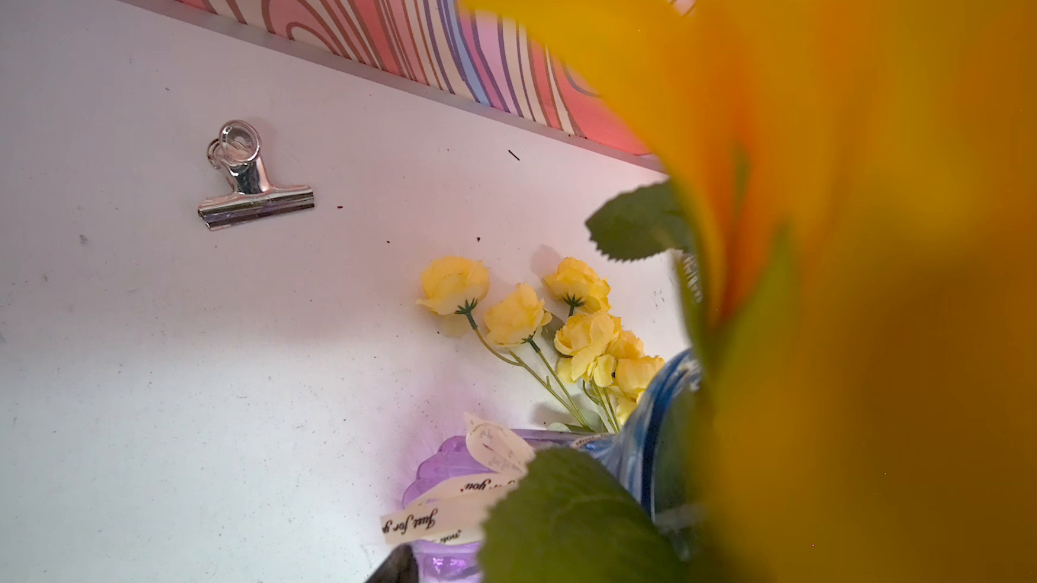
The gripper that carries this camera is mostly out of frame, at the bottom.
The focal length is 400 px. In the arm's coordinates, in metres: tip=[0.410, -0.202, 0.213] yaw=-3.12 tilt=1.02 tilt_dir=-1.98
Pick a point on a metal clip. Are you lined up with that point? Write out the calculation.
Metal clip: at (252, 189)
Where the gripper would land if it went straight down: (370, 547)
Error right in the image: about -0.111 m
Error up in the image: about 0.203 m
Image right, in the arm's axes = (cos(yaw), sin(yaw)) = (cos(-3.12), sin(-3.12)) = (-1.000, -0.022)
Image up, in the arm's axes = (-sin(yaw), cos(yaw)) = (0.022, -1.000)
Move = error right * image right + error up * image up = -0.111 * (-1.000, -0.022) + 0.203 * (0.022, -1.000) = (0.115, -0.201) m
Goal = tip + move = (0.410, -0.202) + (0.115, -0.201) = (0.525, -0.403) m
Distance to move = sqrt(0.115^2 + (-0.201)^2) = 0.232 m
Lined up (within 0.02 m)? 0.232 >= 0.02, so no
